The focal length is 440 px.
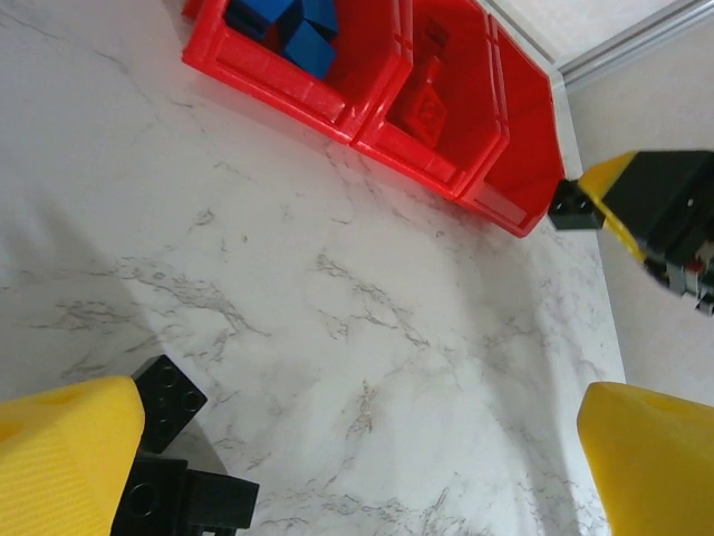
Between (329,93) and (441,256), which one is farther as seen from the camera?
(441,256)

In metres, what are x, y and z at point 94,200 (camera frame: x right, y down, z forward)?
(-0.130, -0.033, 0.216)

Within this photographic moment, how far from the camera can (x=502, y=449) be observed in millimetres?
393

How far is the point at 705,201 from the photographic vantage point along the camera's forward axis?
23.3 cm

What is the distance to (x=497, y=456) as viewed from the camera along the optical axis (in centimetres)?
38.6

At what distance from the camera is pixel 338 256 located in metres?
0.315

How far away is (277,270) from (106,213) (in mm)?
101

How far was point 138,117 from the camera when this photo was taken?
0.241m

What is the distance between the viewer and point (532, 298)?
500 mm

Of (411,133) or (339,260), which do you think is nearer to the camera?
(339,260)

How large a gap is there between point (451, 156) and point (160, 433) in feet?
1.001

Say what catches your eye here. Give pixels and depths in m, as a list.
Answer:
- loose black bricks (167, 398): 0.198 m

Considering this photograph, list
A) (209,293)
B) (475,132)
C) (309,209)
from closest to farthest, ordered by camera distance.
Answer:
1. (209,293)
2. (309,209)
3. (475,132)

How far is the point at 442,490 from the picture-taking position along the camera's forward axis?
1.080ft

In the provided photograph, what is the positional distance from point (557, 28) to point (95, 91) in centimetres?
74.9

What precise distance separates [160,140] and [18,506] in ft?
0.726

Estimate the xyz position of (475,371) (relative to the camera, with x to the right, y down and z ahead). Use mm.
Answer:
(109, 95, 394)

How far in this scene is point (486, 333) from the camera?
0.420 m
